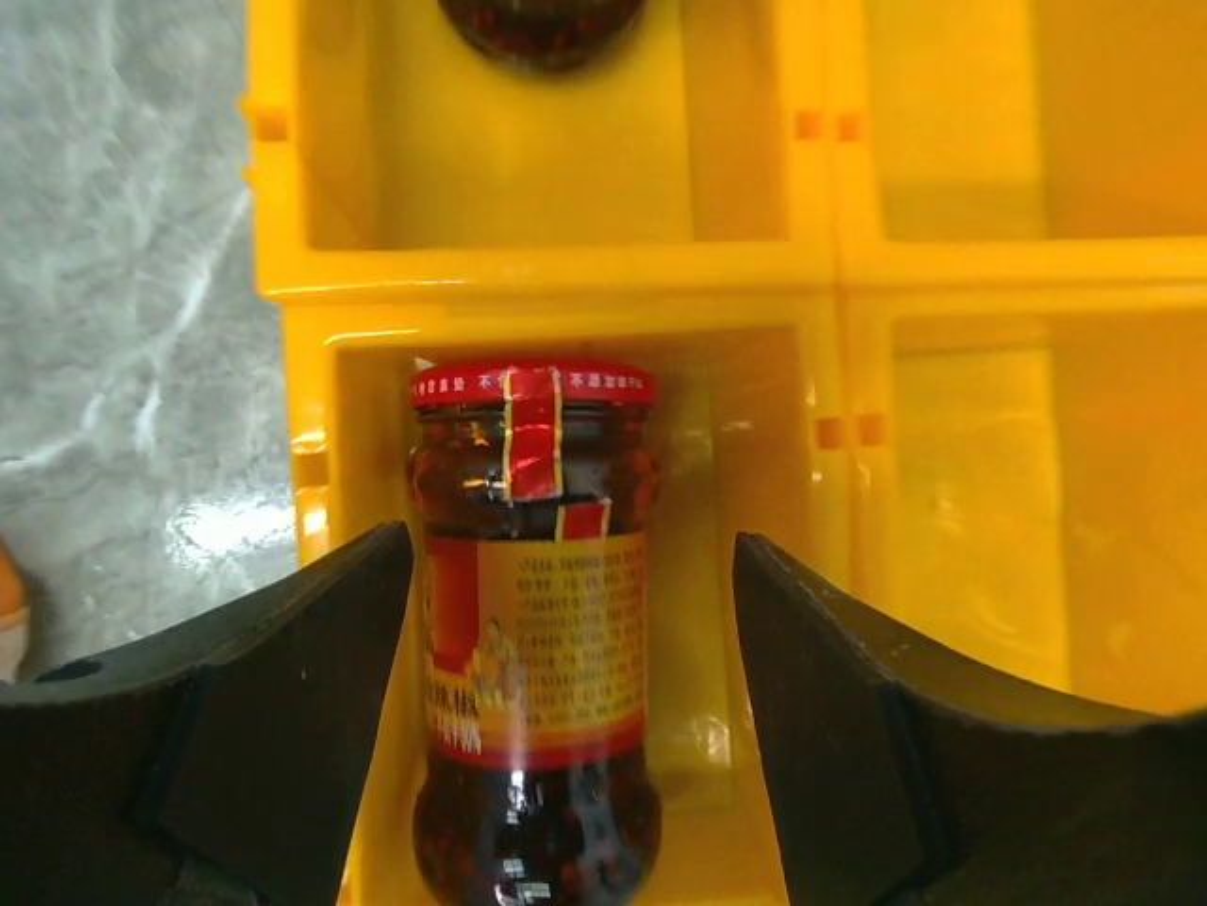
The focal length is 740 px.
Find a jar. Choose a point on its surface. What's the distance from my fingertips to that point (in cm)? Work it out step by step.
Where the fingertips would meet: pixel (571, 545), depth: about 14.9 cm
Jar: pixel (534, 470), depth: about 16.5 cm
Forward = object depth - fingertip depth = 16.5 - 14.9 = 1.6 cm
Right of the fingertips: about -0.9 cm
Down from the fingertips: about -1.5 cm
Total distance = sqrt(forward^2 + right^2 + down^2) = sqrt(1.6^2 + (-0.9)^2 + (-1.5)^2) = 2.4 cm
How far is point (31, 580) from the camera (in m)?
0.216
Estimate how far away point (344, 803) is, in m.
0.114
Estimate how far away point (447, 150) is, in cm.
22.5
